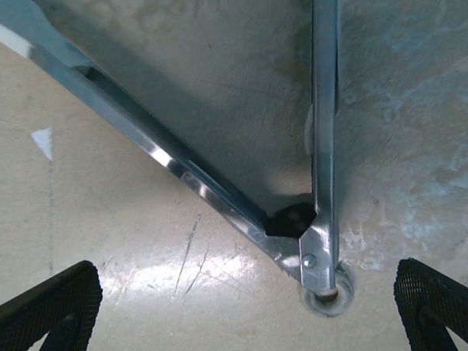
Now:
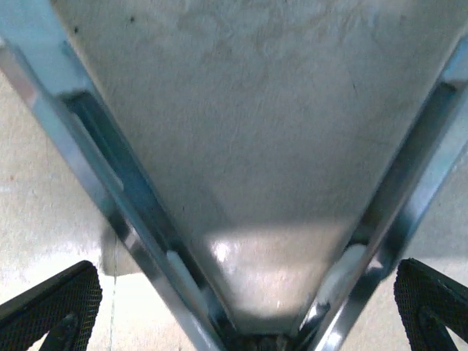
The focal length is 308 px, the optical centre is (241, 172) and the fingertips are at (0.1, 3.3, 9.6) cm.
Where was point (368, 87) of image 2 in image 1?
[220, 46]
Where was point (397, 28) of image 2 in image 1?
[234, 2]
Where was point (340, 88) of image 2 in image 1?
[200, 48]
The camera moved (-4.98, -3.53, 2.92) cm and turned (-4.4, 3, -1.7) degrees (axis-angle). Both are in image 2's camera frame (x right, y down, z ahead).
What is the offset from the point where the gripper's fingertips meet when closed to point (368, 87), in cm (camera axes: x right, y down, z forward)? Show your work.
Match in image 1: (220, 46)
Lens distortion: small
Without the rotation = (220, 46) rotated by (4.4, -3, 1.7) degrees = (207, 16)
Parallax in x = 207 - 368 = -161 px
Pixels from centre = 207 - 241 = -34 px
Depth = (focal length * move right - pixels from centre * move ahead) / parallax = (308 * (-4.98) - (-34) * 2.92) / (-161) = (-1533.84 - (-99.28)) / (-161) = -1434.56 / (-161) = 8.9 cm
Right of the camera = (x - centre x) * depth / focal length = (368 - 241) * 8.9 / 308 = 3.7 cm
Down from the camera = (y - centre y) * depth / focal length = (87 - 172) * 8.9 / 308 = -2.5 cm
From the fingertips = (right, down, depth) - fingertips = (3.7, -2.5, 8.9) - (0.1, 3.3, 9.6) = (3.6, -5.8, -0.7) cm
Would the fingertips close on that exact spot? no
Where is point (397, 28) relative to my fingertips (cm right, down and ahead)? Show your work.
Match in image 1: (234, 2)
Lens distortion: small
Without the rotation = (234, 2) rotated by (4.4, -3, 1.7) degrees = (223, -31)
Parallax in x = 223 - 397 = -174 px
Pixels from centre = 223 - 241 = -18 px
Depth = (focal length * move right - pixels from centre * move ahead) / parallax = (308 * (-4.98) - (-18) * 2.92) / (-174) = (-1533.84 - (-52.56)) / (-174) = -1481.28 / (-174) = 8.5 cm
Right of the camera = (x - centre x) * depth / focal length = (397 - 241) * 8.5 / 308 = 4.3 cm
Down from the camera = (y - centre y) * depth / focal length = (28 - 172) * 8.5 / 308 = -4.0 cm
From the fingertips = (right, down, depth) - fingertips = (4.3, -4.0, 8.5) - (0.1, 3.3, 9.6) = (4.2, -7.3, -1.1) cm
Would the fingertips close on that exact spot? no
